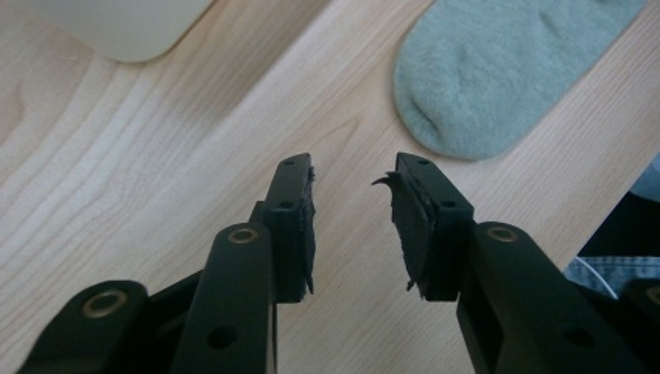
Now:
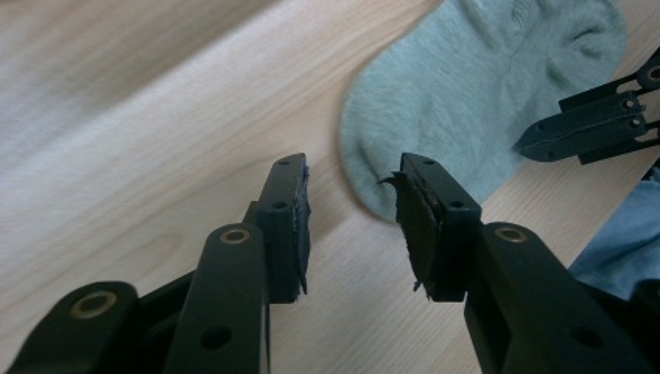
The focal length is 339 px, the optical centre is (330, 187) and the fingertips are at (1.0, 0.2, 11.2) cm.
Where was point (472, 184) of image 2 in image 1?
[517, 111]
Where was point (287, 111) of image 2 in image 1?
[350, 86]
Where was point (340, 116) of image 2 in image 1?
[392, 80]
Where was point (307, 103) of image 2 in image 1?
[364, 76]
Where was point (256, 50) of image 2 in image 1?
[318, 46]
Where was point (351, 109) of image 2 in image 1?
[399, 73]
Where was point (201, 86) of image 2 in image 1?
[285, 83]
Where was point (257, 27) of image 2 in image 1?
[316, 28]
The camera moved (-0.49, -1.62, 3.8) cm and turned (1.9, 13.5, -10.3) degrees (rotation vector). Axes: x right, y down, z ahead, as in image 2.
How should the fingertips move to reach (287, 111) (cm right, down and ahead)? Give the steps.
Match in image 1: (350, 86)
Lens distortion: small
Corrected for the turn = (350, 86) rotated by (-1.9, -13.5, 10.3) degrees = (287, 95)
Disparity in y = 95 − 111 = -16 px
Pixels from centre = 95 − 187 = -92 px
Depth = (focal length × move down − pixels from centre × move ahead) ÷ disparity = (339 × (-1.62) − (-92) × 3.8) ÷ (-16) = (-549.18 − (-349.6)) ÷ (-16) = -199.58 ÷ (-16) = 12.5 cm
Right of the camera = (x − centre x) × depth ÷ focal length = (287 − 330) × 12.5 ÷ 339 = -1.6 cm
Down from the camera = (y − centre y) × depth ÷ focal length = (111 − 187) × 12.5 ÷ 339 = -2.8 cm
Offset = (right, down, depth) − fingertips = (-1.6, -2.8, 12.5) − (1.0, 0.2, 11.2) = (-2.6, -3.0, 1.3) cm
If I closed now, would that point be between the fingertips? no
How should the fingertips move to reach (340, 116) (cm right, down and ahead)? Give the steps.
Match in image 1: (392, 80)
Lens distortion: small
Corrected for the turn = (392, 80) rotated by (-1.9, -13.5, 10.3) degrees = (328, 100)
Disparity in y = 100 − 116 = -16 px
Pixels from centre = 100 − 187 = -87 px
Depth = (focal length × move down − pixels from centre × move ahead) ÷ disparity = (339 × (-1.62) − (-87) × 3.8) ÷ (-16) = (-549.18 − (-330.6)) ÷ (-16) = -218.58 ÷ (-16) = 13.7 cm
Right of the camera = (x − centre x) × depth ÷ focal length = (340 − 330) × 13.7 ÷ 339 = 0.4 cm
Down from the camera = (y − centre y) × depth ÷ focal length = (116 − 187) × 13.7 ÷ 339 = -2.9 cm
Offset = (right, down, depth) − fingertips = (0.4, -2.9, 13.7) − (1.0, 0.2, 11.2) = (-0.6, -3.1, 2.5) cm
If I closed now, would that point be between the fingertips? no
